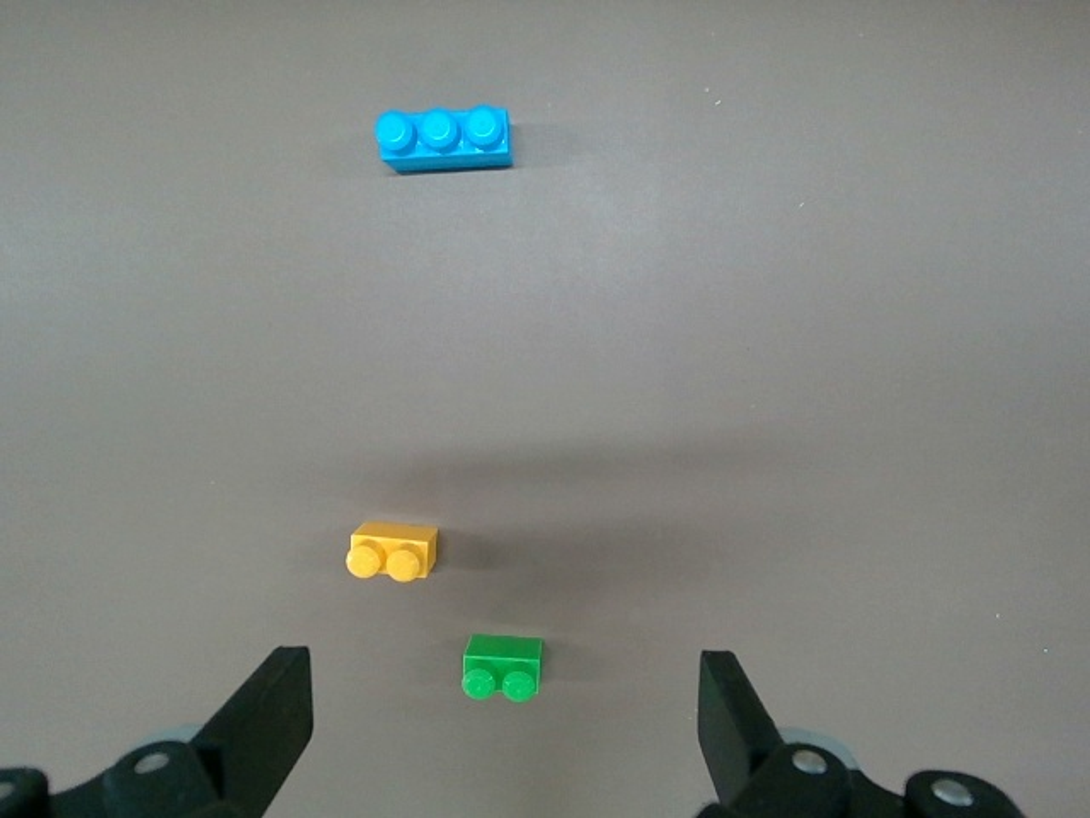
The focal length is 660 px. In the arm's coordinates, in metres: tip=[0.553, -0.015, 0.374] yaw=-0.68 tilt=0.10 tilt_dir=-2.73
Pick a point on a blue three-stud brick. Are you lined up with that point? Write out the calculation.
Blue three-stud brick: pixel (433, 140)
Spot straight below the gripper: (558, 412)
Gap right in the image ≈ -0.082 m
Gap up in the image ≈ 0.201 m
Image right, in the arm's axes = (cos(yaw), sin(yaw)) = (cos(-0.68), sin(-0.68)) = (0.778, -0.629)
Image up, in the arm's axes = (-sin(yaw), cos(yaw)) = (0.629, 0.778)
Move = gap right · image right + gap up · image up = -0.082 · (0.778, -0.629) + 0.201 · (0.629, 0.778) = (0.063, 0.208) m
Target = tip + move = (0.553, -0.015) + (0.063, 0.208) = (0.616, 0.193) m
Distance to move = √(0.063² + 0.208²) = 0.217 m
Lined up (within 0.02 m)? 0.217 ≥ 0.02, so no
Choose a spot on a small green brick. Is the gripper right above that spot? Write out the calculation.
Small green brick: pixel (498, 663)
Spot straight below the gripper: (558, 412)
Gap right in the image ≈ -0.050 m
Gap up in the image ≈ -0.199 m
Image right, in the arm's axes = (cos(yaw), sin(yaw)) = (cos(-0.68), sin(-0.68)) = (0.778, -0.629)
Image up, in the arm's axes = (-sin(yaw), cos(yaw)) = (0.629, 0.778)
Move = gap right · image right + gap up · image up = -0.050 · (0.778, -0.629) + (-0.199) · (0.629, 0.778) = (-0.164, -0.123) m
Target = tip + move = (0.553, -0.015) + (-0.164, -0.123) = (0.389, -0.138) m
Distance to move = √((-0.164)² + (-0.123)²) = 0.205 m
Lined up (within 0.02 m)? 0.205 ≥ 0.02, so no
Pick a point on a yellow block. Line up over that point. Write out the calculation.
Yellow block: pixel (395, 549)
Spot straight below the gripper: (558, 412)
Gap right in the image ≈ -0.126 m
Gap up in the image ≈ -0.100 m
Image right, in the arm's axes = (cos(yaw), sin(yaw)) = (cos(-0.68), sin(-0.68)) = (0.778, -0.629)
Image up, in the arm's axes = (-sin(yaw), cos(yaw)) = (0.629, 0.778)
Move = gap right · image right + gap up · image up = -0.126 · (0.778, -0.629) + (-0.100) · (0.629, 0.778) = (-0.161, 0.001) m
Target = tip + move = (0.553, -0.015) + (-0.161, 0.001) = (0.392, -0.014) m
Distance to move = √((-0.161)² + 0.001²) = 0.161 m
Already lined up (within 0.02 m)? 0.161 ≥ 0.02, so no
